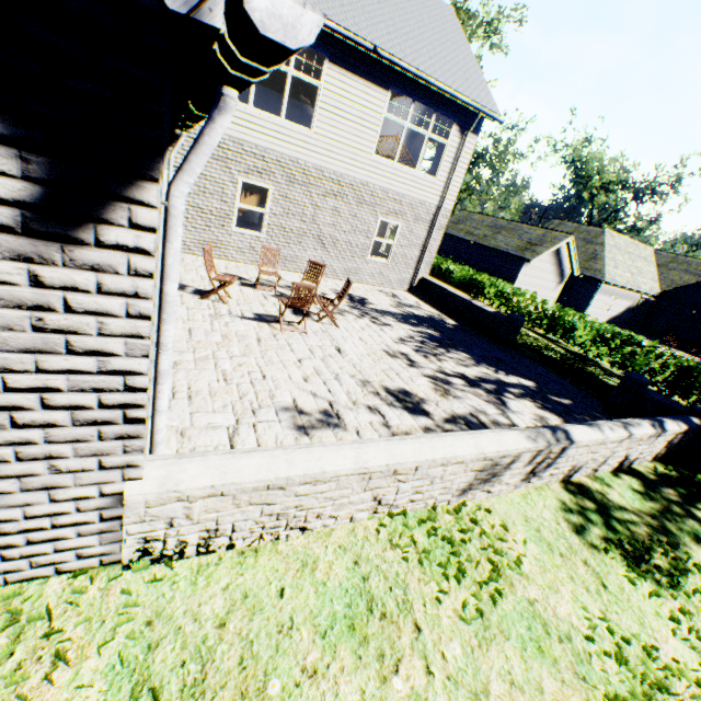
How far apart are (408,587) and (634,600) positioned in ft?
8.54

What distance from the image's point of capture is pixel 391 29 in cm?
1118

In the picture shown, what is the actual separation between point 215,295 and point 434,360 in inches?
213

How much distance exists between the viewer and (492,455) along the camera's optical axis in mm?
3996

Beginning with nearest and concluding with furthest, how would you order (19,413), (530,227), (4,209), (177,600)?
(4,209), (19,413), (177,600), (530,227)

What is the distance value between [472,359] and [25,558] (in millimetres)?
8746

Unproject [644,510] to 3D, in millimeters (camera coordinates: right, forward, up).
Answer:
(4349, 5184, -2373)

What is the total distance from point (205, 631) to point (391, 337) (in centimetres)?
723

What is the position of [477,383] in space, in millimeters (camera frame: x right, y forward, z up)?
(2789, 7727, -736)

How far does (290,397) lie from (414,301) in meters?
9.37

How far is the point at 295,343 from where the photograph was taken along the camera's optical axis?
277 inches

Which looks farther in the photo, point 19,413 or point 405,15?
point 405,15

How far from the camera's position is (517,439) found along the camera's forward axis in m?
4.25

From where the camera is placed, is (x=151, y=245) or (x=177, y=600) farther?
(x=177, y=600)

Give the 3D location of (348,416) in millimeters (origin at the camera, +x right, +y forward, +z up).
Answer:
(-24, 5195, -982)

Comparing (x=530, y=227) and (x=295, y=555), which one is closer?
(x=295, y=555)

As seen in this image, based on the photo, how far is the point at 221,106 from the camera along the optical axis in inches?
80.6

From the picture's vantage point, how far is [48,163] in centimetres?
146

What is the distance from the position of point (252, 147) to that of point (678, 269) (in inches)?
1709

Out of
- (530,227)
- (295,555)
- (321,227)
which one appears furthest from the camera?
(530,227)

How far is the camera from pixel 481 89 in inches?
508

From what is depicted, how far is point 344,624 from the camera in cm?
266

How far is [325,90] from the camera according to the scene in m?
10.4
